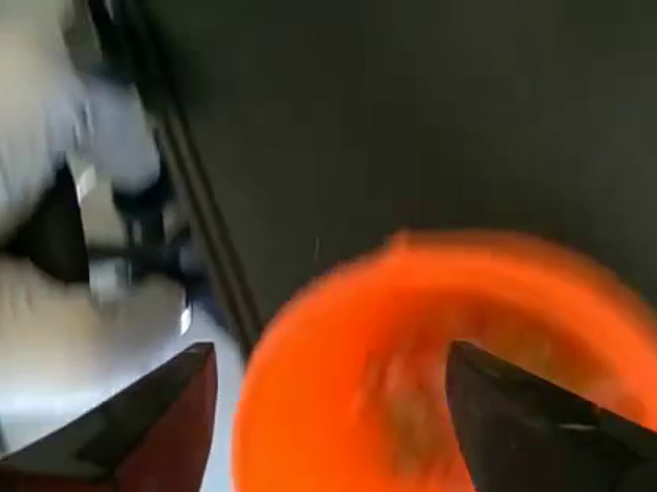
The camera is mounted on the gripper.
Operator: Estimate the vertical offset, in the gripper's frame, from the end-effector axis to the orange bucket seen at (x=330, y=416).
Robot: 0.079 m down
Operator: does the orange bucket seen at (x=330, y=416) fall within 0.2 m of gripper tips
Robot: Yes
